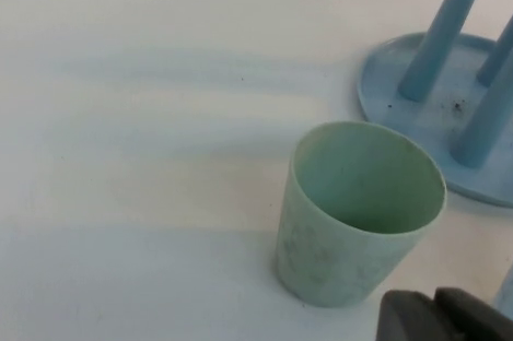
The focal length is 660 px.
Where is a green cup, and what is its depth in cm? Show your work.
Position in the image: (365, 192)
Endpoints: (283, 283), (404, 136)
Span in the image = √((404 − 283)² + (283 − 136)²) = 190 px
Physical span ≈ 10.6 cm
Distance = focal length × physical span ÷ span in the image = 660 × 10.6 ÷ 190 = 36.8 cm
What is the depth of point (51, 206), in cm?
41.4
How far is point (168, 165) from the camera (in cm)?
45.1
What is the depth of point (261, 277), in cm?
39.3
